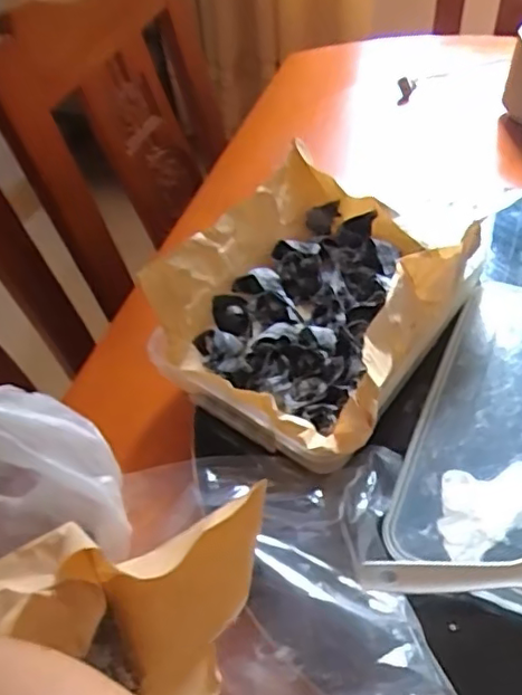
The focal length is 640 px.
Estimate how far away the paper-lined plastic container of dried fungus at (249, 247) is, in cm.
65.4
